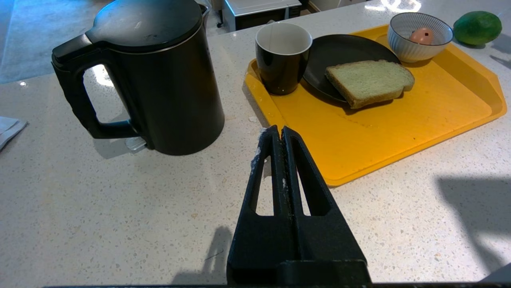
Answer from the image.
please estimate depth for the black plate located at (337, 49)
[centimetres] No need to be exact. 54 centimetres
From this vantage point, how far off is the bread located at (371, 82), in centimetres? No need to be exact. 45 centimetres
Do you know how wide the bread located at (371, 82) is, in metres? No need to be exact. 0.14 metres
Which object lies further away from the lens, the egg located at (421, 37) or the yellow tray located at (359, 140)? the egg
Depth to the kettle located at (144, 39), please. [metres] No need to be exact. 0.26 metres
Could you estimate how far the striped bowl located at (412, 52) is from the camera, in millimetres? 491 millimetres
